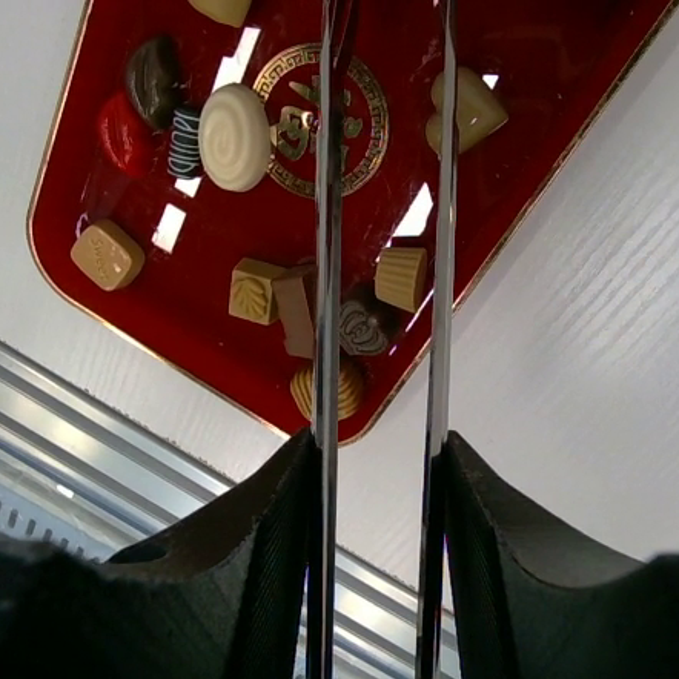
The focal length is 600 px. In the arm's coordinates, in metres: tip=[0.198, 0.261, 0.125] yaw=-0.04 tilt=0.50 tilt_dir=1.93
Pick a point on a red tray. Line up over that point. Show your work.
Red tray: pixel (559, 54)
Going straight down, the gripper lands at: (432, 315)
Offset right in the image ≈ 0.038 m
Offset up in the image ≈ 0.093 m
Image right, in the arm's axes = (cos(yaw), sin(yaw)) = (cos(-0.04), sin(-0.04)) = (0.999, -0.040)
Image up, in the arm's axes = (-sin(yaw), cos(yaw)) = (0.040, 0.999)
Move = offset right × image right + offset up × image up = 0.038 × (0.999, -0.040) + 0.093 × (0.040, 0.999) = (0.042, 0.091) m
Goal = tip + move = (0.198, 0.261) + (0.042, 0.091) = (0.240, 0.352) m
Length of the move = √(0.042² + 0.091²) = 0.100 m
Already lined up (within 0.02 m)? 0.100 ≥ 0.02, so no
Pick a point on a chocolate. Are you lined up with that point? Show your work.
Chocolate: pixel (152, 77)
Going straight down, the gripper lands at: (432, 315)
Offset right in the image ≈ -0.106 m
Offset up in the image ≈ 0.085 m
Image right, in the arm's axes = (cos(yaw), sin(yaw)) = (cos(-0.04), sin(-0.04)) = (0.999, -0.040)
Image up, in the arm's axes = (-sin(yaw), cos(yaw)) = (0.040, 0.999)
Move = offset right × image right + offset up × image up = -0.106 × (0.999, -0.040) + 0.085 × (0.040, 0.999) = (-0.102, 0.089) m
Goal = tip + move = (0.198, 0.261) + (-0.102, 0.089) = (0.096, 0.350) m
Length of the move = √((-0.102)² + 0.089²) = 0.135 m
Lined up (within 0.02 m)? 0.135 ≥ 0.02, so no
